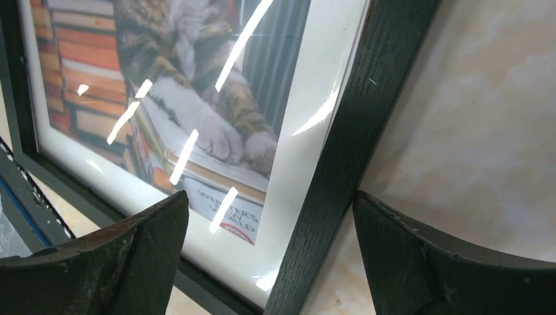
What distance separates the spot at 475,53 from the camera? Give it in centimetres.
10.9 centimetres

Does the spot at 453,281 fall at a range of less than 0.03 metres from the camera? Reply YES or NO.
NO

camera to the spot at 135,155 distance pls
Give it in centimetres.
22.7 centimetres

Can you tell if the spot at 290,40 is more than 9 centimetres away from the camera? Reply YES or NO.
YES

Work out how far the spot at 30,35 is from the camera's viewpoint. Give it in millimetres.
249 millimetres

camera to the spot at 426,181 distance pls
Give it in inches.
5.2 inches

